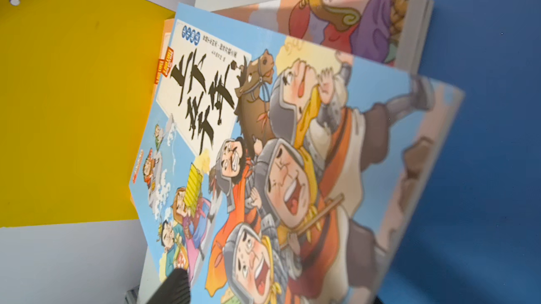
the cover seen at (294, 137) side relative to gripper (left/right): right
forward end effector travel left to the cover seen at (294, 137): 2.2 cm
